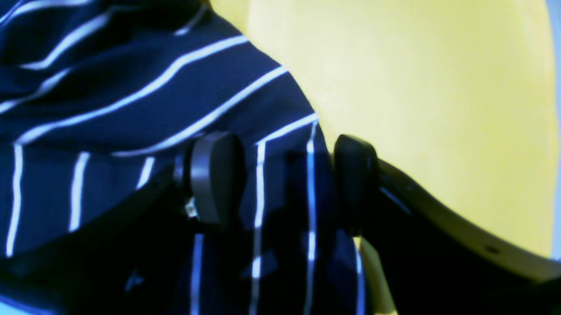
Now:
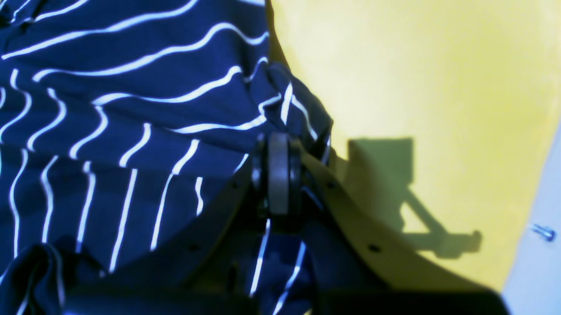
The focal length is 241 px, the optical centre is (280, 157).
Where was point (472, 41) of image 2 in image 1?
[461, 88]
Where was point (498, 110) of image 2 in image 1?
[501, 153]
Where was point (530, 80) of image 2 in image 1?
[519, 119]
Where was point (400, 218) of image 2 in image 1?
hidden
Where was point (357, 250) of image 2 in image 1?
on the gripper
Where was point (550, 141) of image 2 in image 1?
[549, 175]
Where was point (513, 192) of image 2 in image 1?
[533, 233]
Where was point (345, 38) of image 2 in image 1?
[340, 97]
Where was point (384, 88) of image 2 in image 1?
[391, 147]
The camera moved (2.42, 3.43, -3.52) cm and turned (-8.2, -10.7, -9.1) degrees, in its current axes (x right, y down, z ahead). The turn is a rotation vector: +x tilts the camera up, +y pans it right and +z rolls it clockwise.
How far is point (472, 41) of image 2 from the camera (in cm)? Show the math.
Match in image 1: (461, 88)
Lens distortion: small
With the camera's turn undone = (461, 88) rotated by (8.2, 10.7, 9.1) degrees = (572, 73)
Disparity in x = 572 − 472 = 100 px
Pixels from centre = 572 − 280 = 292 px
Depth = (focal length × move right − pixels from centre × move ahead) / disparity = (241 × 2.42 − 292 × (-3.52)) / 100 = (583.22 − (-1027.84)) / 100 = 1611.06 / 100 = 16.1 cm
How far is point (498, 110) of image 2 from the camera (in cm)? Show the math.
Match in image 1: (501, 153)
Lens distortion: small
With the camera's turn undone = (501, 153) rotated by (8.2, 10.7, 9.1) degrees = (603, 161)
Disparity in x = 603 − 498 = 105 px
Pixels from centre = 603 − 280 = 323 px
Depth = (focal length × move right − pixels from centre × move ahead) / disparity = (241 × 2.42 − 323 × (-3.52)) / 105 = (583.22 − (-1136.96)) / 105 = 1720.18 / 105 = 16.4 cm
